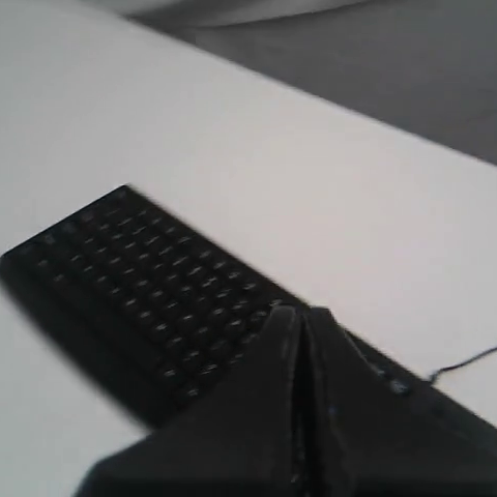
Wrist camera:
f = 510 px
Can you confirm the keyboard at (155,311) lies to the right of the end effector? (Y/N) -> N
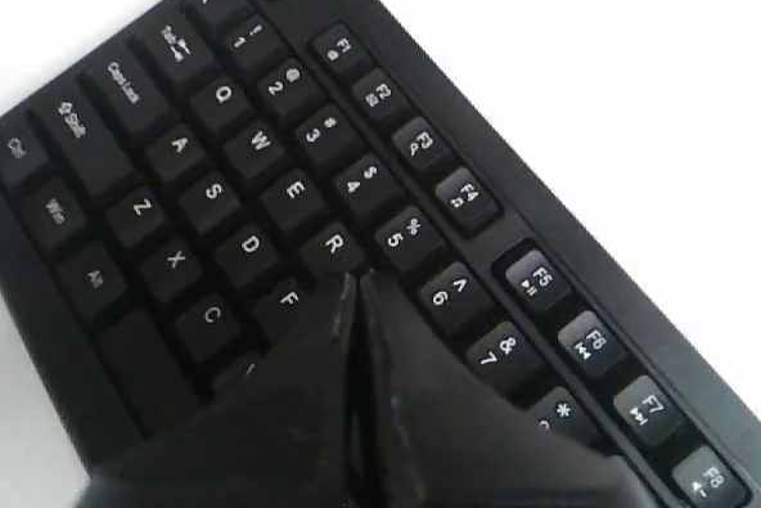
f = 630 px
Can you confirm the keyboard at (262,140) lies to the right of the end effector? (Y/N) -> N
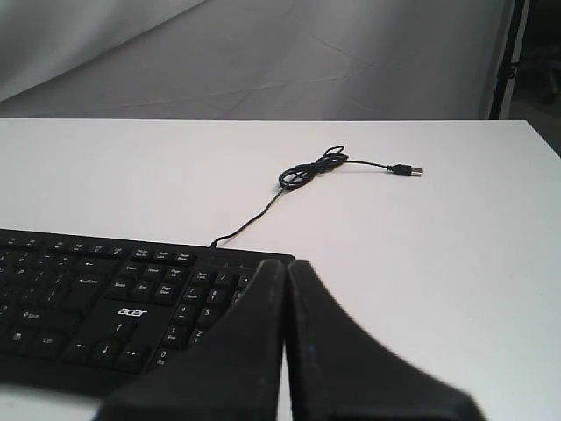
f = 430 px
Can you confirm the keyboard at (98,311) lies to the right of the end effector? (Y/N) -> N
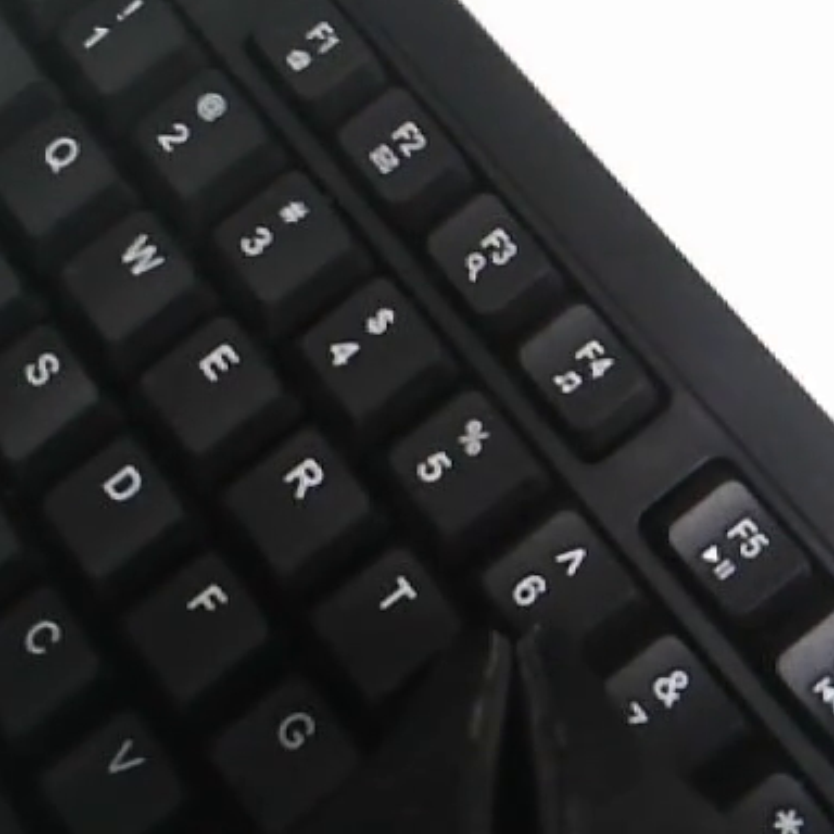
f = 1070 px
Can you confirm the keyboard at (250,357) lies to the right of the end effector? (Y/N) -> N
